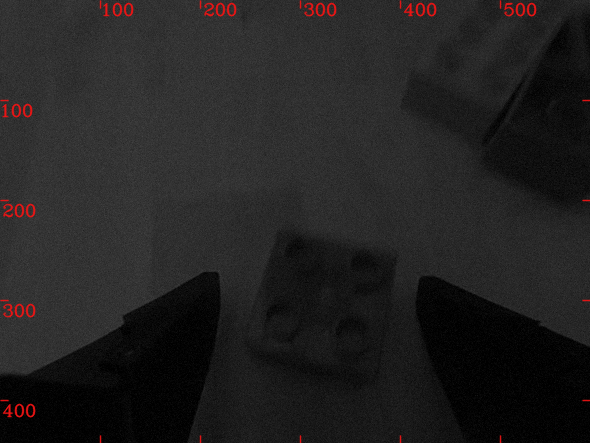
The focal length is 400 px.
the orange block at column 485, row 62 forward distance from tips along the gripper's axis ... 1.6 inches
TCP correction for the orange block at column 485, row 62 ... 2.1 inches to the right, 2.4 inches up
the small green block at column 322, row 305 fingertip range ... 0.4 inches
